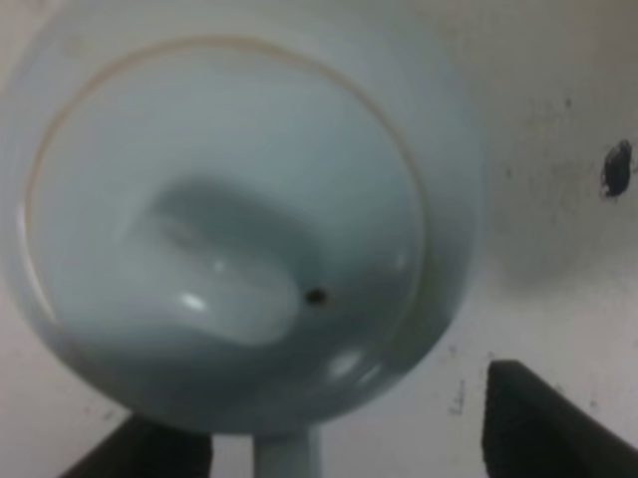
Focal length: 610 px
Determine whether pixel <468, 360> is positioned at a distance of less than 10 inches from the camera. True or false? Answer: true
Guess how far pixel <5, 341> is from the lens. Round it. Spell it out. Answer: six inches
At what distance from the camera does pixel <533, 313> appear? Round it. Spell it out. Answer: six inches
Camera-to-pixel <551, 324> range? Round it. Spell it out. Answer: six inches
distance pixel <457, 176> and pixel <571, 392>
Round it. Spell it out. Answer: three inches
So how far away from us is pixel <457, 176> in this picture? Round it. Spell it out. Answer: six inches
